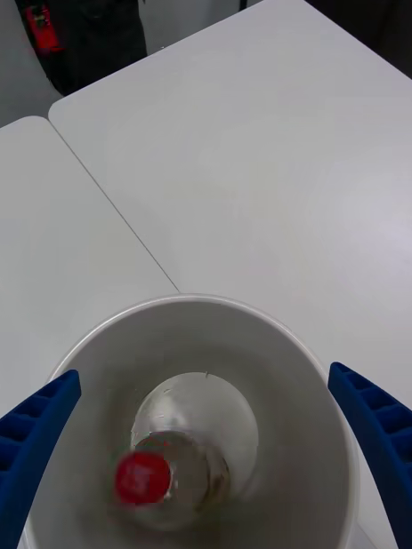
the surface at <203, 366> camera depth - 40.6 centimetres
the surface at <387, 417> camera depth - 11.2 centimetres
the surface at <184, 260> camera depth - 51.2 centimetres
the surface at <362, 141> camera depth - 60.3 centimetres
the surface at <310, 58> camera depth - 68.8 centimetres
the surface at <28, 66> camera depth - 135.1 centimetres
